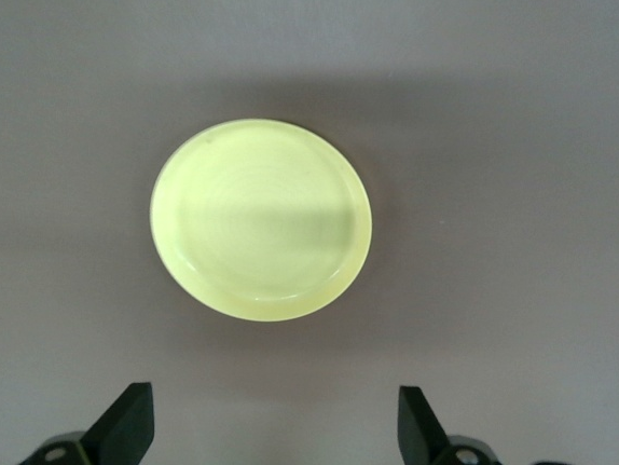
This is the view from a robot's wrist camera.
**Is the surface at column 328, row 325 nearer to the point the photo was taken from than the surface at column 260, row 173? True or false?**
False

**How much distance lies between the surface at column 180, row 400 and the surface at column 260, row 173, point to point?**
282 mm

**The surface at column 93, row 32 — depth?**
306 mm

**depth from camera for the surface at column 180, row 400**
459 mm

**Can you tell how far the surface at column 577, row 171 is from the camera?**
349 mm

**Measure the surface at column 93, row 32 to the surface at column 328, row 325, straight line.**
318 mm

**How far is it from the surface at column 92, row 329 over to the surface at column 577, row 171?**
475 mm

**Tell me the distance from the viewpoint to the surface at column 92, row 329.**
418 mm

